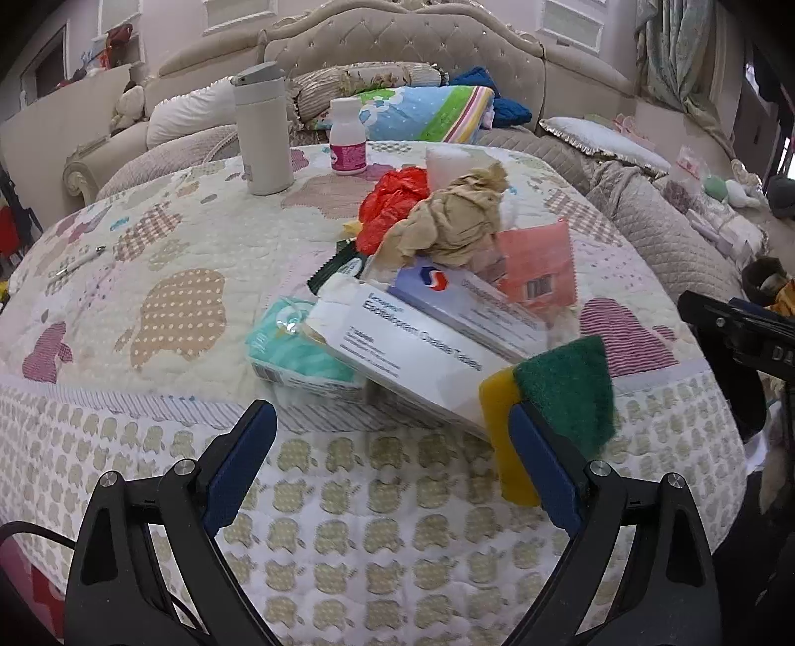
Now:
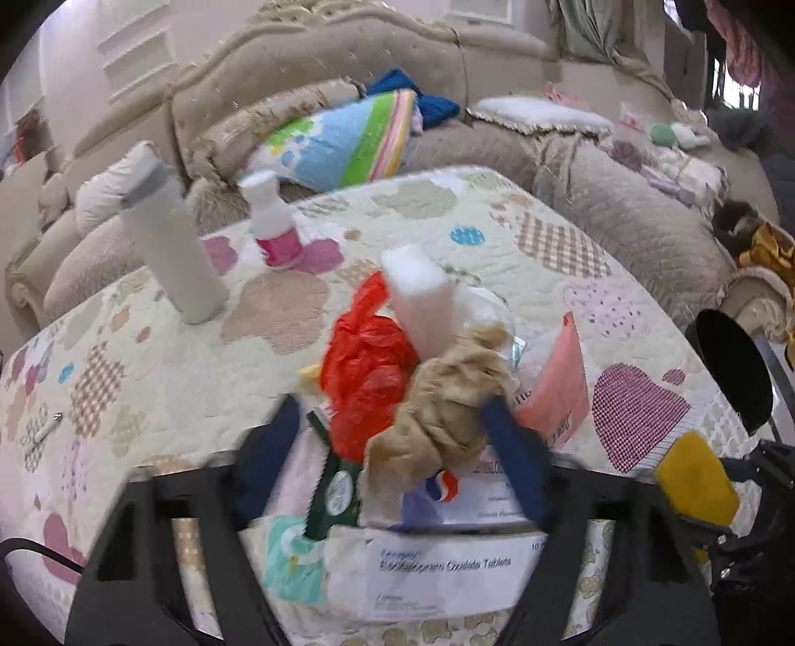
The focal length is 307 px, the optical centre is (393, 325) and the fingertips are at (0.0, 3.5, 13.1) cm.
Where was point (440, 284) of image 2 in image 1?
[466, 156]
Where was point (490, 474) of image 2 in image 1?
[476, 294]
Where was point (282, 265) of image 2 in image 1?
[346, 171]
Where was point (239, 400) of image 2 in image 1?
[282, 239]
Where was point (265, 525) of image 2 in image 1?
[268, 303]
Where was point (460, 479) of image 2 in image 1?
[450, 283]
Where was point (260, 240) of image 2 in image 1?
[334, 146]
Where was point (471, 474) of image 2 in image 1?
[460, 284]
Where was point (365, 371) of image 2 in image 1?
[397, 200]
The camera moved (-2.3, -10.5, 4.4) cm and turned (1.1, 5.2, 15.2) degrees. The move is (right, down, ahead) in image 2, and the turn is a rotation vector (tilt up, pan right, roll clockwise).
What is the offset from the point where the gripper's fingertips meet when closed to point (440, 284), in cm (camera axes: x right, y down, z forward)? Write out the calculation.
Same point in image 1: (466, 156)
Lens distortion: too large to triangulate
Depth ≈ 15.8 cm
Right of the camera = (x - centre x) · depth / focal length = (440 - 393) · 15.8 / 307 = 2.4 cm
Down from the camera = (y - centre y) · depth / focal length = (284 - 325) · 15.8 / 307 = -2.1 cm
From the fingertips = (right, down, depth) - fingertips = (2.4, -2.1, 15.8) - (0.0, 3.5, 13.1) = (2.4, -5.6, 2.7) cm
Is that point where the fingertips would close? no
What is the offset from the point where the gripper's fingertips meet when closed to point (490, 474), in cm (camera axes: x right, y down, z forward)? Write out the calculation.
Same point in image 1: (476, 294)
Lens distortion: too large to triangulate
Depth ≈ 14.3 cm
Right of the camera ≈ 5.1 cm
Down from the camera ≈ 7.9 cm
From the fingertips = (right, down, depth) - fingertips = (5.1, 7.9, 14.3) - (0.0, 3.5, 13.1) = (5.1, 4.4, 1.2) cm
Is that point where the fingertips would close? no
